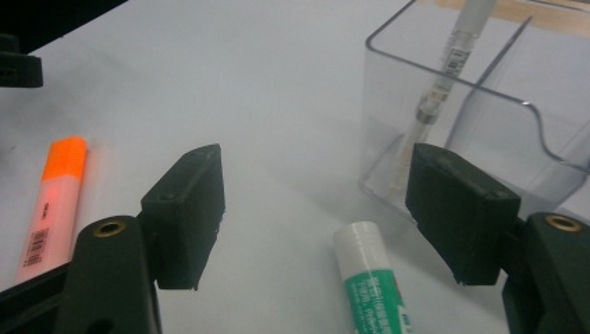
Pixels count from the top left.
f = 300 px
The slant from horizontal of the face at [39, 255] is 3 deg.
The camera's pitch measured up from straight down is 37 deg.
